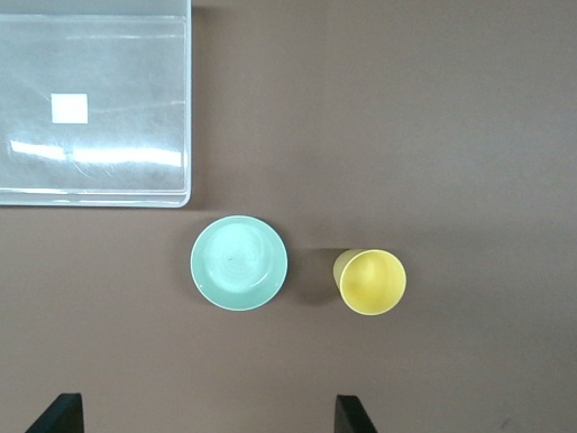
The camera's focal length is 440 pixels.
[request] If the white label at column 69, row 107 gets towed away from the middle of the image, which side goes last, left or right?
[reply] Right.
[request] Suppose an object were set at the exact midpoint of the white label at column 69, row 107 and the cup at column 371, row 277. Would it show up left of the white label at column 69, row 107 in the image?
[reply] No.
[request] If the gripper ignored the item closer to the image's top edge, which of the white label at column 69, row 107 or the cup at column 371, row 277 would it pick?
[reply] The cup.
